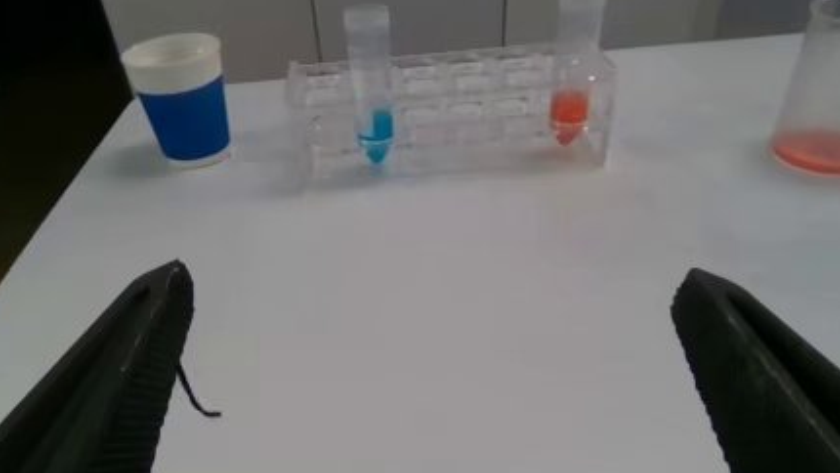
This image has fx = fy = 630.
For a two-finger grasp, how wide is the blue-banded paper cup in cm? Don't use digits. Answer: six centimetres
Along its longest axis, how long is the blue-banded paper cup in cm? Don't use digits. Answer: eleven centimetres
Tell me the distance between the camera and the blue-banded paper cup. I need it in cm. Don't use digits. Answer: forty-eight centimetres
